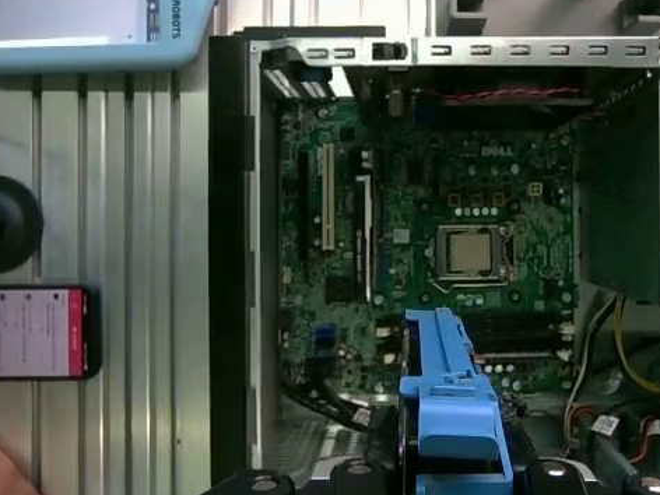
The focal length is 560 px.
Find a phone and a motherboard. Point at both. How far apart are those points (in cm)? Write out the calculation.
Phone: at (25, 332), depth ~ 45.7 cm
Motherboard: at (404, 213), depth ~ 46.0 cm
Difference across the image ~ 33.1 cm
Depth difference = 46.0 - 45.7 = 0.3 cm
Distance = sqrt(difference across the image**2 + depth difference**2) = sqrt(33.1**2 + 0.3**2) = 33.1 cm
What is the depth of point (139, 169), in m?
0.473
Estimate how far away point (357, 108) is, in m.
0.461
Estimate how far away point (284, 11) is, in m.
0.475
